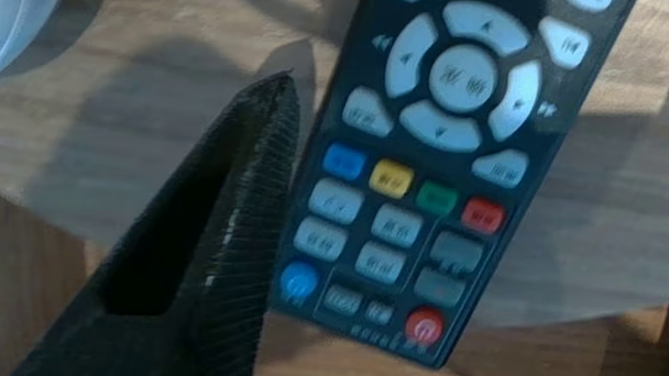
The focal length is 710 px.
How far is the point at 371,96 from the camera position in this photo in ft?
0.466

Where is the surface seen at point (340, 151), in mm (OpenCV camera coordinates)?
(2, -8, 150)

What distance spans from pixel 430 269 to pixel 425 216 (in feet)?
0.045

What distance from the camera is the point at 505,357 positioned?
0.280 m

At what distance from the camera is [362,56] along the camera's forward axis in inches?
5.45

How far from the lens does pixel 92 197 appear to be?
0.600ft

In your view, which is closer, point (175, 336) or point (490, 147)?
point (175, 336)

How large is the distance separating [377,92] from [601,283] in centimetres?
7.7

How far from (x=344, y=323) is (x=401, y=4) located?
0.077 m

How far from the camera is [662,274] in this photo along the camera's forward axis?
16.6 cm

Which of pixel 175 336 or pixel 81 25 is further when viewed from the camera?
pixel 81 25

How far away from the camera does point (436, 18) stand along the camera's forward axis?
131mm

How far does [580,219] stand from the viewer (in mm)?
163

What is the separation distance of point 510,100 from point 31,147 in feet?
0.373

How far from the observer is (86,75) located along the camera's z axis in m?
0.168

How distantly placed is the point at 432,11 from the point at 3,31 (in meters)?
0.074

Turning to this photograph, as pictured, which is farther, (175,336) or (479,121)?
(479,121)

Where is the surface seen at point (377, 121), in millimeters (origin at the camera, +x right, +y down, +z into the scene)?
(9, -14, 145)

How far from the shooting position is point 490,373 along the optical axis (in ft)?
0.932

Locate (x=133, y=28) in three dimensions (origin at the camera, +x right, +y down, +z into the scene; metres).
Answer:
(-0.042, -0.035, 0.159)

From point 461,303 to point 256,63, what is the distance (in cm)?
7.0
